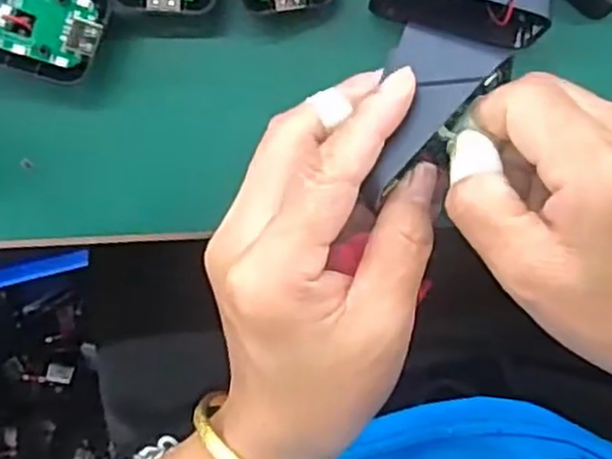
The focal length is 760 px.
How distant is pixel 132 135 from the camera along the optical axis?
0.333m

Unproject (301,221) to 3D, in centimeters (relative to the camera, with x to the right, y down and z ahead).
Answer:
(-0.1, -0.3, 23.7)

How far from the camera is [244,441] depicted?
277mm

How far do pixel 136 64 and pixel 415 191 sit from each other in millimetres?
144

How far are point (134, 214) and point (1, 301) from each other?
2.246 ft

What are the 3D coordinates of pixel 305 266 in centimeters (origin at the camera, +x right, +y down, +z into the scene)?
(0.0, 1.1, 23.7)

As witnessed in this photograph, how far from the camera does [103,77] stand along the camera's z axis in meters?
0.329

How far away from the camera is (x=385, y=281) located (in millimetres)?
251

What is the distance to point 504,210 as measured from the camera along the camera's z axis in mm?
235

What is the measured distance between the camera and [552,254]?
230 millimetres

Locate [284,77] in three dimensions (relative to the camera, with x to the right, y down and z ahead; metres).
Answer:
(-0.009, -0.067, 0.326)

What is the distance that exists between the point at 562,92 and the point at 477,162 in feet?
0.119

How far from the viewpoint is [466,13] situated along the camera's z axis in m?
0.309

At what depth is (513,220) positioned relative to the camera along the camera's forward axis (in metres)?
0.234

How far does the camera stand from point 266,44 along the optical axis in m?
0.325

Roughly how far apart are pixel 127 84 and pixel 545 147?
18.8 centimetres
